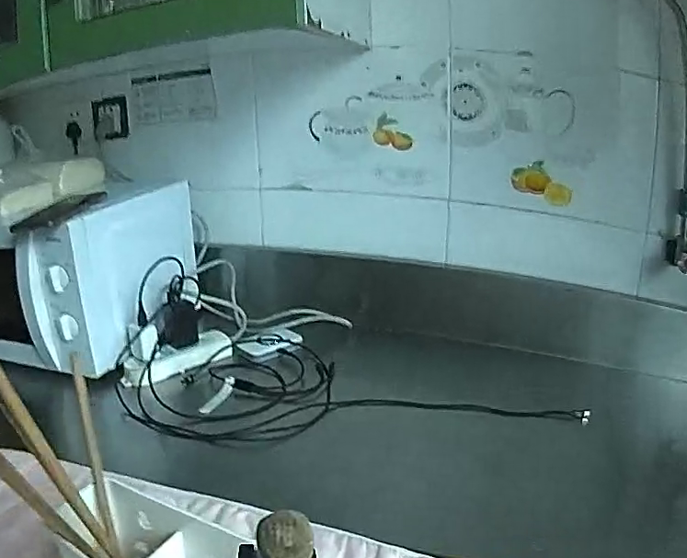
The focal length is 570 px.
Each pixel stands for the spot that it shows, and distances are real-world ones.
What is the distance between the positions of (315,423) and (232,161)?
0.530 metres

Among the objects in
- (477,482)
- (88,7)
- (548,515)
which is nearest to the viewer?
(548,515)

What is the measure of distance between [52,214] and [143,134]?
0.365 metres

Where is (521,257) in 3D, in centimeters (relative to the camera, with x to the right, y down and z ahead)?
(29.3, -4.5, 90.7)

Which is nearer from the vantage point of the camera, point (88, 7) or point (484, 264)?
point (88, 7)

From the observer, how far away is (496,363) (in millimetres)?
866

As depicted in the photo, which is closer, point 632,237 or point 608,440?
point 608,440

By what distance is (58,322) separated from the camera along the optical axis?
0.745 meters

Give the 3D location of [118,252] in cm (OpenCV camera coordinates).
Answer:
(-32.4, -4.9, 78.4)

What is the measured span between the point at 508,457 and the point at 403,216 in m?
0.454

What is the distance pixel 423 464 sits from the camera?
24.04 inches

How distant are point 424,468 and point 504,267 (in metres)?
0.429

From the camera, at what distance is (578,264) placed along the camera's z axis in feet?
2.882

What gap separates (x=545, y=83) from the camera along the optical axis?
0.813m

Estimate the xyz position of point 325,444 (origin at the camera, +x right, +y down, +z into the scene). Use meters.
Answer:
(-0.020, 0.194, 0.645)

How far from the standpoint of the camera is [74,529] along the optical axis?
282 millimetres

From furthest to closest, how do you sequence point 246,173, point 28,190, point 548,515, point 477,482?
point 246,173 > point 28,190 > point 477,482 > point 548,515

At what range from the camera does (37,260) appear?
28.27 inches

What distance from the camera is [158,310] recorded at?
80.8 centimetres

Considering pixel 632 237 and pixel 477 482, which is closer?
pixel 477 482

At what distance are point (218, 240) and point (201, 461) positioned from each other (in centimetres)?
53.7

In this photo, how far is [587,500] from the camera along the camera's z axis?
0.553 m

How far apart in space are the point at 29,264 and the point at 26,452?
269 mm
